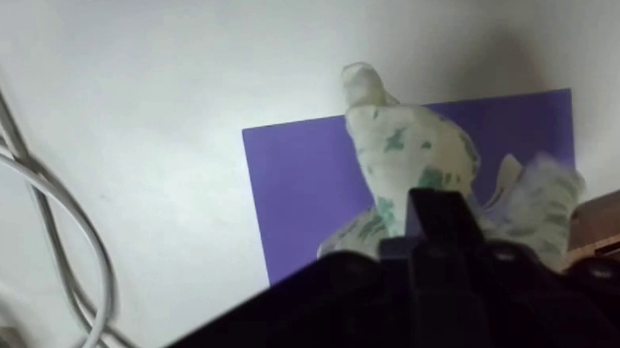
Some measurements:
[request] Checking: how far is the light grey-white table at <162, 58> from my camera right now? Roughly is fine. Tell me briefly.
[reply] 18 inches from the camera.
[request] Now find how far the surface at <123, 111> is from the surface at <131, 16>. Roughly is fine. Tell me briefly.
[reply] Roughly 3 inches in a straight line.
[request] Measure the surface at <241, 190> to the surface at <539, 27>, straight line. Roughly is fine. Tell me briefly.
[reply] Approximately 10 inches.
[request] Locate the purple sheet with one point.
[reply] <299, 185>
